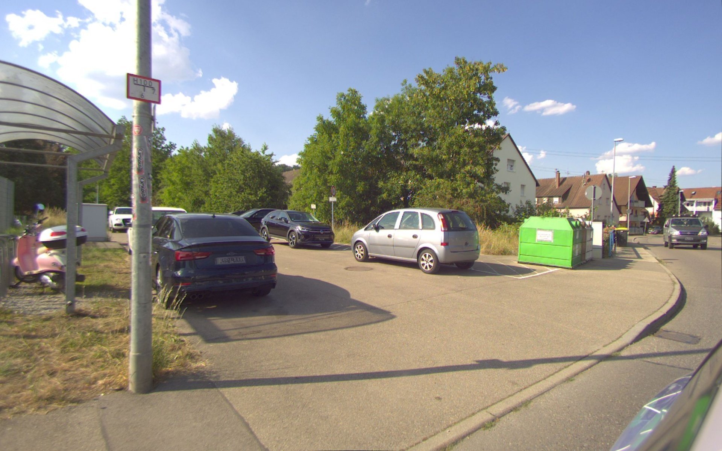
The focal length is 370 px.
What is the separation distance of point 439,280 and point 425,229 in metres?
1.59

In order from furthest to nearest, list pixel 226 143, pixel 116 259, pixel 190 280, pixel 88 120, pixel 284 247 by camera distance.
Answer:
pixel 226 143
pixel 284 247
pixel 116 259
pixel 88 120
pixel 190 280

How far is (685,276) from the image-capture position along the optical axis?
414 inches

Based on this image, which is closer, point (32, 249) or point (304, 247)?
point (32, 249)

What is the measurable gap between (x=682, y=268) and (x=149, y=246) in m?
15.3

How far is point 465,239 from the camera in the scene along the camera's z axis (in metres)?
9.16

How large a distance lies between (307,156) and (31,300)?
2329 centimetres

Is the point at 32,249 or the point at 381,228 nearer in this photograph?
the point at 32,249

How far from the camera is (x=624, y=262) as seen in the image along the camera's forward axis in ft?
41.4

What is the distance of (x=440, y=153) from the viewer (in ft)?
82.3

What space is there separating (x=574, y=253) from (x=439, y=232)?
4.65m

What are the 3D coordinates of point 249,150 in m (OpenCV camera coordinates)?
(-13.43, -8.67, 47.20)

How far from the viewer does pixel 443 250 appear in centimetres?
891

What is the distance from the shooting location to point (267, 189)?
40.9 metres

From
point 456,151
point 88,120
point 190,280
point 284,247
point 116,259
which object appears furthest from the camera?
point 456,151

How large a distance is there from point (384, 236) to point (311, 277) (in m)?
2.98

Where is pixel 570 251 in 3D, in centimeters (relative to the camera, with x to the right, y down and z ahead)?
(622, 86, 1082)

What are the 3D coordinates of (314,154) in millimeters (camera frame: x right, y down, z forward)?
(-3103, -4789, 27791)

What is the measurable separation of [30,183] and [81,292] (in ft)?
89.9

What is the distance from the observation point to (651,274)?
32.0 feet

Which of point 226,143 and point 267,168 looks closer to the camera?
point 267,168

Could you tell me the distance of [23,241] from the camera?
6439mm

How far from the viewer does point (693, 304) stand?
695cm
